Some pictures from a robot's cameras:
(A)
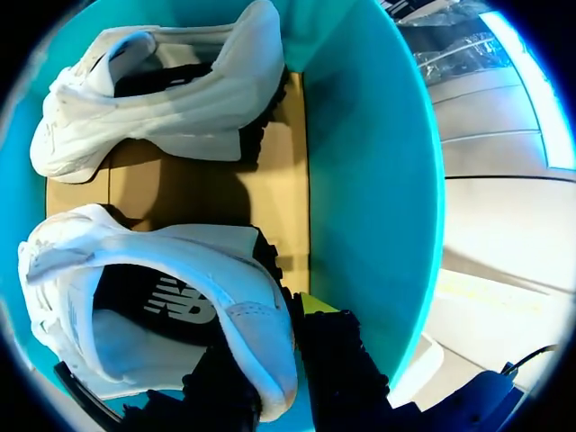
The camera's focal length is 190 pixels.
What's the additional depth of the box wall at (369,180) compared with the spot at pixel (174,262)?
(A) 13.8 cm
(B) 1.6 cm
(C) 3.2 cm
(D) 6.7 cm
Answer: (C)
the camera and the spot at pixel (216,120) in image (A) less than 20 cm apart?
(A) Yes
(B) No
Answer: (A)
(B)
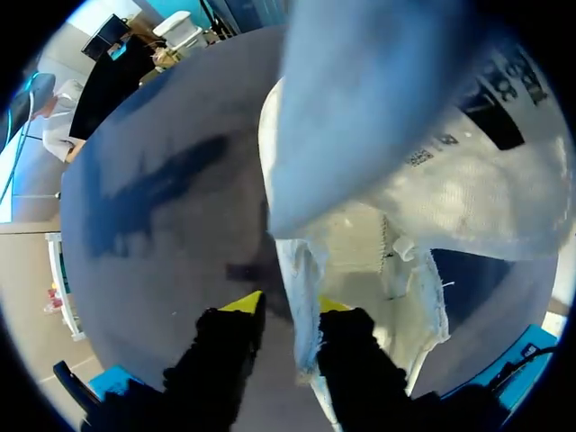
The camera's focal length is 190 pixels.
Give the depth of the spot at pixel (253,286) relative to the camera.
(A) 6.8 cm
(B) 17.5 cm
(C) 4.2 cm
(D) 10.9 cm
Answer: (B)
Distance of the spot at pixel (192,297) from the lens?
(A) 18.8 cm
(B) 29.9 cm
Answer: (A)
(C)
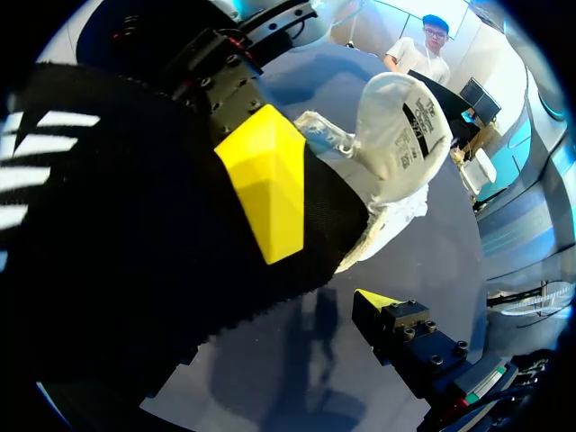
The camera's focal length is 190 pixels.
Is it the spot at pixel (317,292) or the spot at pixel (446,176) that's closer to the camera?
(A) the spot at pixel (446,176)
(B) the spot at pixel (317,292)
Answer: (B)
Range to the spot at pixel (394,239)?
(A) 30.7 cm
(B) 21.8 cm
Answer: (B)
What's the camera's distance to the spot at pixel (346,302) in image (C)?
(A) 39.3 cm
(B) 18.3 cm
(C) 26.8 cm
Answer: (B)
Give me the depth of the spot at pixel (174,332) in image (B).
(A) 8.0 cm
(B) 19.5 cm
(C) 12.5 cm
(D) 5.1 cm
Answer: (B)
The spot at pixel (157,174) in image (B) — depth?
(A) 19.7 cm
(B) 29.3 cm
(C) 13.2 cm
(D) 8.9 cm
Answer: (A)
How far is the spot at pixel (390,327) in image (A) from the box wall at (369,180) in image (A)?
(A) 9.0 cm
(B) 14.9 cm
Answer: (A)
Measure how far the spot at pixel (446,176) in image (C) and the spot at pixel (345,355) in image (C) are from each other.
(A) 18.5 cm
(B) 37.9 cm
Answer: (B)
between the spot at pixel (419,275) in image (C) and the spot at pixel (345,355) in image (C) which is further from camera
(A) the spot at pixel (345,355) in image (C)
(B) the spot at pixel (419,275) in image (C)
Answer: (B)
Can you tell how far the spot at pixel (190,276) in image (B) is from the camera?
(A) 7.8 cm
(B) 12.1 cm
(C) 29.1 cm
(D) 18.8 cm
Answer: (D)
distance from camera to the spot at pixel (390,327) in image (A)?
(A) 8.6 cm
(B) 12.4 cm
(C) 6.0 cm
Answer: (A)
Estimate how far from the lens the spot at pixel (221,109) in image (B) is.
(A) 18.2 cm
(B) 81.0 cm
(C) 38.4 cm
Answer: (A)
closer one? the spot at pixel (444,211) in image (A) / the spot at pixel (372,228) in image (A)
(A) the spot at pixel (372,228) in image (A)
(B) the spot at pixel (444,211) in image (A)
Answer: (B)
